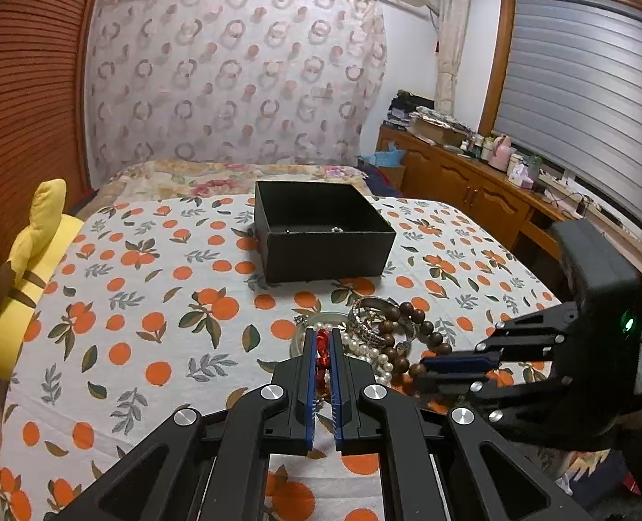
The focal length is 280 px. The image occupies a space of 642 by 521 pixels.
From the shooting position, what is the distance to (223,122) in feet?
5.933

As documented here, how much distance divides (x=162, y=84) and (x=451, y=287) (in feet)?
7.055

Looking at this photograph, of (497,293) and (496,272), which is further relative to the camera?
(496,272)

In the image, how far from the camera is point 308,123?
79.80 inches

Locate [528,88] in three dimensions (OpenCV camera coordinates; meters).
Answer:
(1.426, -1.211, 1.261)

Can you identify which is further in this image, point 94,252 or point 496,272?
point 496,272

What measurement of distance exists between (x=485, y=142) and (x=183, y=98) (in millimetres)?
2160

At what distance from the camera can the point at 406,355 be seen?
22.0cm

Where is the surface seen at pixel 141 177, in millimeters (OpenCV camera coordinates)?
(-807, -380, 1039)

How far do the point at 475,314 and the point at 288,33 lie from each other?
2.187 metres

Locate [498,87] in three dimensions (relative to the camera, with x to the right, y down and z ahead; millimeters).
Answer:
(1312, -1300, 1479)

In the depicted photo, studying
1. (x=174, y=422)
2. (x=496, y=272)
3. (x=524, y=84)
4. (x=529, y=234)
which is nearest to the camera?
(x=174, y=422)

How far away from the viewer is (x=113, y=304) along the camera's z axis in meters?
0.205

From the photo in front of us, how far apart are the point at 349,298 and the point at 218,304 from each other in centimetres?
12.3

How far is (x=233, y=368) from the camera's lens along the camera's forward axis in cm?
18.6

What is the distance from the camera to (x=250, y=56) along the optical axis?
1.582 m

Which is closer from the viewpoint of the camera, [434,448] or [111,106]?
[434,448]

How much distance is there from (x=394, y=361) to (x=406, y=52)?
2584mm

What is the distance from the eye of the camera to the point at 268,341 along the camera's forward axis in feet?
0.697

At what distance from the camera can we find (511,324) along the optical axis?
178mm

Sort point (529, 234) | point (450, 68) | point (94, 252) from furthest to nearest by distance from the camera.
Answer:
point (450, 68) → point (529, 234) → point (94, 252)

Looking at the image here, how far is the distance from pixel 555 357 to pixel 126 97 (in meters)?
2.359

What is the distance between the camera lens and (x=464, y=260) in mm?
371
